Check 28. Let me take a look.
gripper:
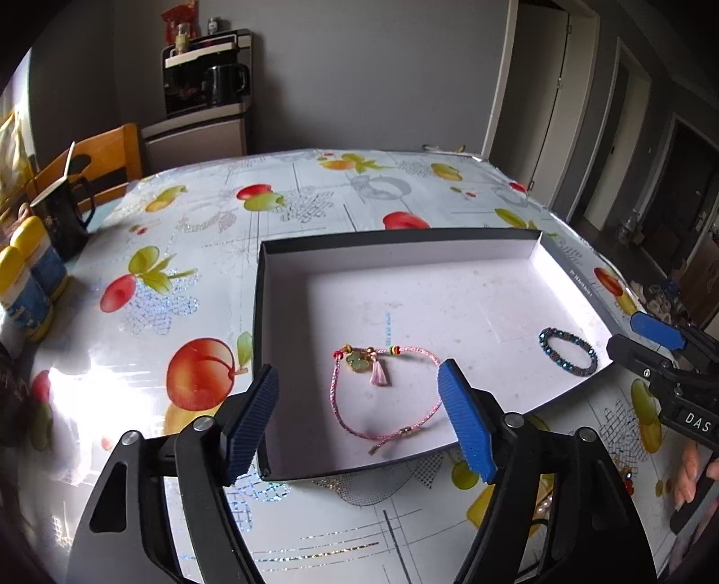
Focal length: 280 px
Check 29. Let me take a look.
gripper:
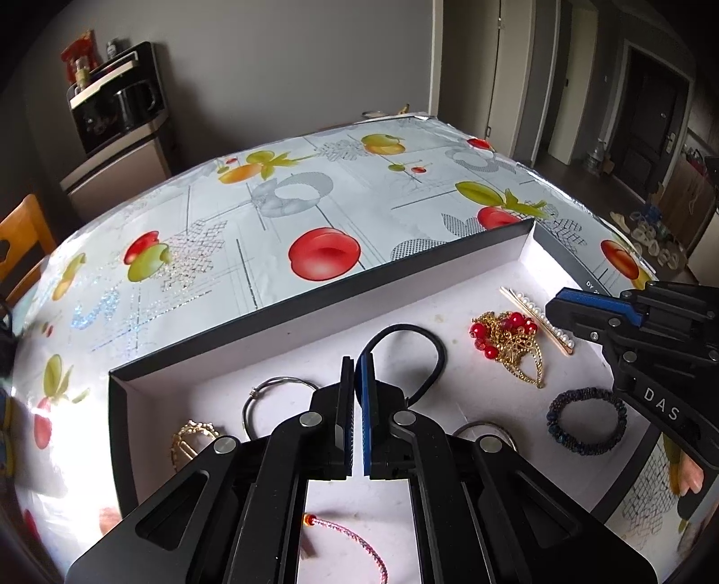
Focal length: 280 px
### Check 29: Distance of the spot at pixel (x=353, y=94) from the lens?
1046 millimetres

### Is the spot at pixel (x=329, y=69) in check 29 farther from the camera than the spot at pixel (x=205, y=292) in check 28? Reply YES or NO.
YES

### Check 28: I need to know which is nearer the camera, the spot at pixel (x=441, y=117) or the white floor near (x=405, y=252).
the white floor near (x=405, y=252)

